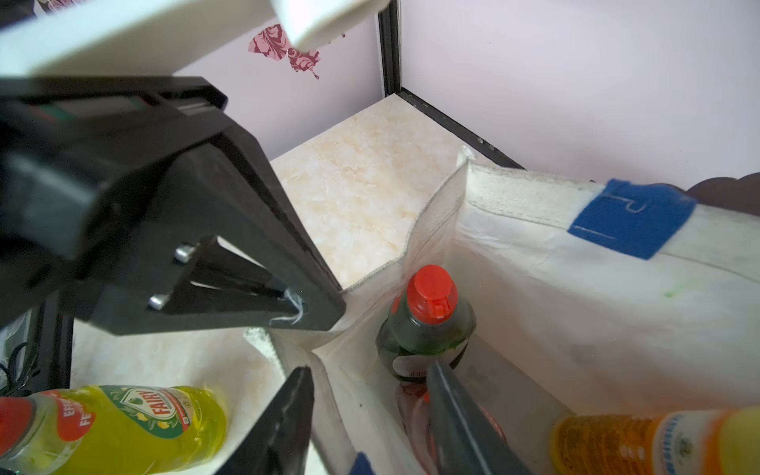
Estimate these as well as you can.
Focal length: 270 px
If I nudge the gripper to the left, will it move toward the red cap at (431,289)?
Nope
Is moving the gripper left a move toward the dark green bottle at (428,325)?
Nope
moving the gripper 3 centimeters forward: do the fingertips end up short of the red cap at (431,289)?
Yep
